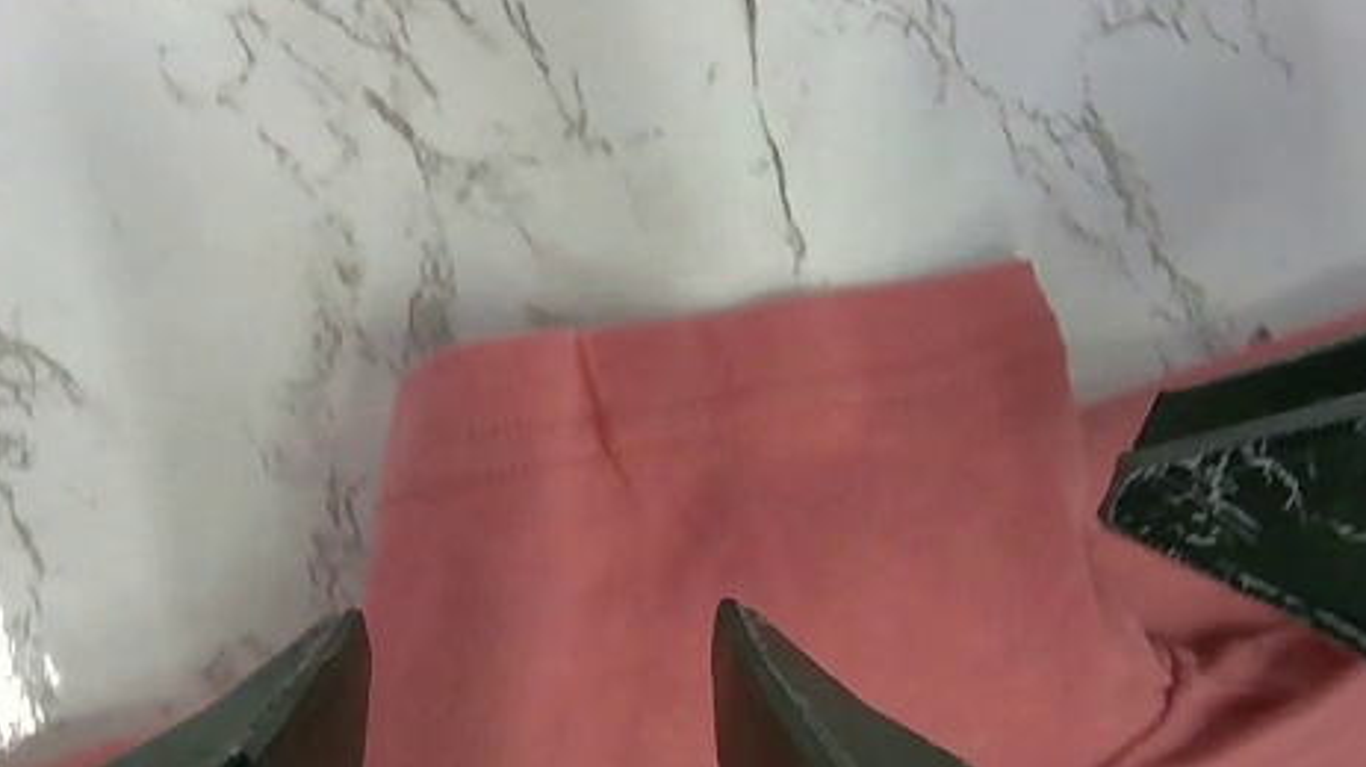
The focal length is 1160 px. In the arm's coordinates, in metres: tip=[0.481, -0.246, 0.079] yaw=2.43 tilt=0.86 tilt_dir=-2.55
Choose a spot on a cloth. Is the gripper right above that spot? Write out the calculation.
Cloth: pixel (868, 464)
Where the gripper would land: (479, 601)
Error right in the image ≈ 0.080 m
Error up in the image ≈ 0.019 m
Image right, in the arm's axes = (cos(yaw), sin(yaw)) = (cos(2.43), sin(2.43)) = (-0.757, 0.653)
Image up, in the arm's axes = (-sin(yaw), cos(yaw)) = (-0.653, -0.757)
Move = error right * image right + error up * image up = 0.080 * (-0.757, 0.653) + 0.019 * (-0.653, -0.757) = (-0.073, 0.038) m
Goal = tip + move = (0.481, -0.246) + (-0.073, 0.038) = (0.408, -0.208) m
Length of the move = sqrt((-0.073)^2 + 0.038^2) = 0.082 m
Lined up (within 0.02 m)? 0.082 >= 0.02, so no
